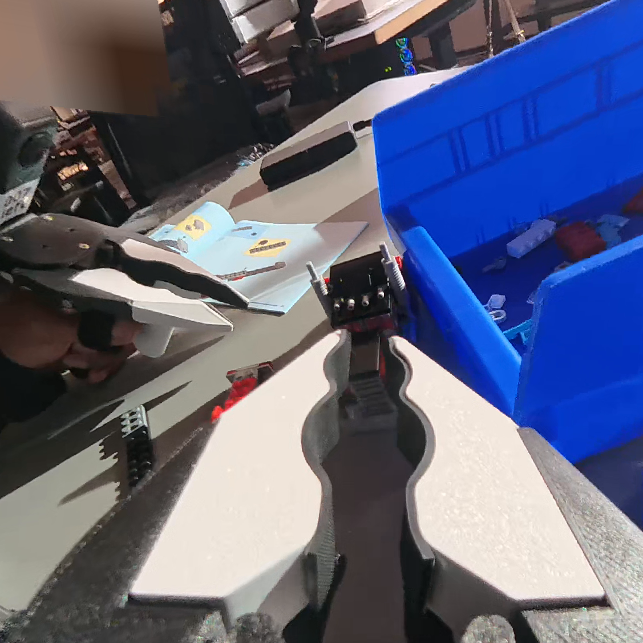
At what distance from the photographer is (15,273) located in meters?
0.319

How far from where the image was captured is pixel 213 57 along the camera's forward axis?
4.727 ft

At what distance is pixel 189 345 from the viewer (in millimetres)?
392

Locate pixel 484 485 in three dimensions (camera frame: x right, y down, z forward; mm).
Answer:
(30, 30, 76)

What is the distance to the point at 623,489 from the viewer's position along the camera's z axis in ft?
0.502

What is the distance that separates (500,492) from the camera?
74mm

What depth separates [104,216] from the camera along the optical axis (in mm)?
1441

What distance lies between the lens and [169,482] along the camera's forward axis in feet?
0.267

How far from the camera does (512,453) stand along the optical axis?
8.3cm

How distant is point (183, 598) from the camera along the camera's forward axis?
0.061 metres
